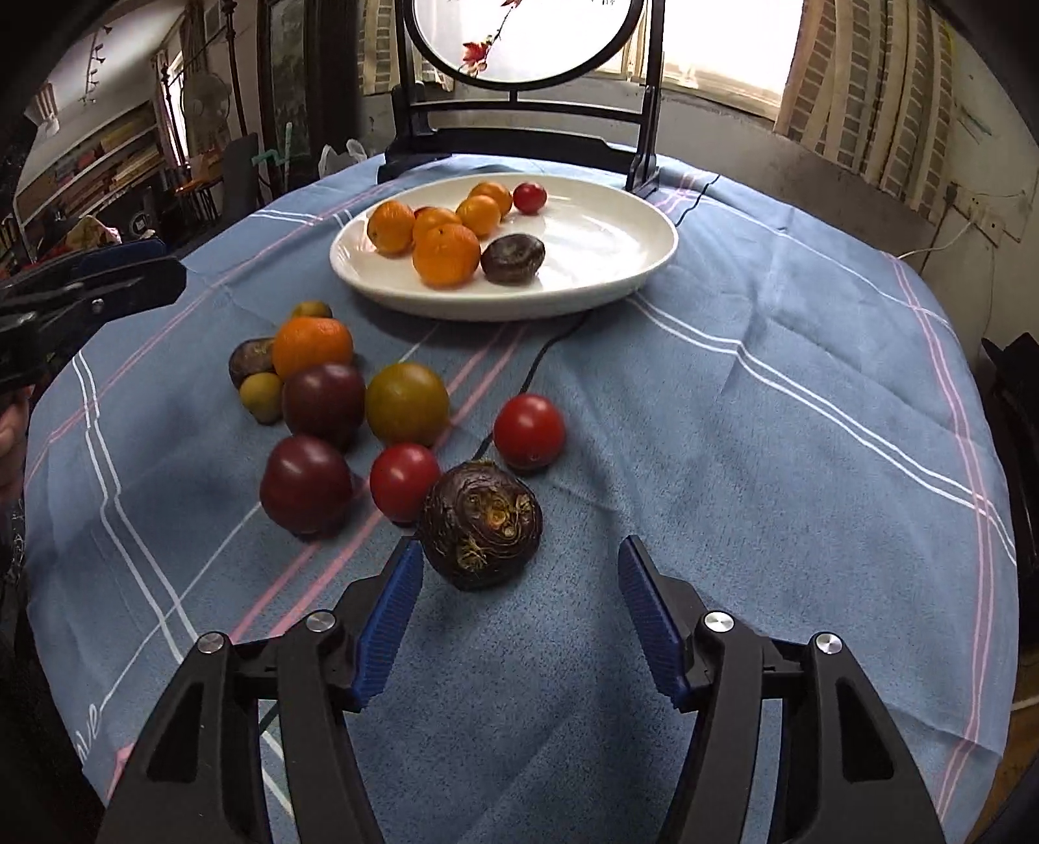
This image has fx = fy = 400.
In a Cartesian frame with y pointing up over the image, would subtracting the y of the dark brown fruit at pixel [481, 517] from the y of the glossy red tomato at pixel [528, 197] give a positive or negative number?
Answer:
positive
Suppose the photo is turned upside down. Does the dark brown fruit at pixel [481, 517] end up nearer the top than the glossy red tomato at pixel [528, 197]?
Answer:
yes
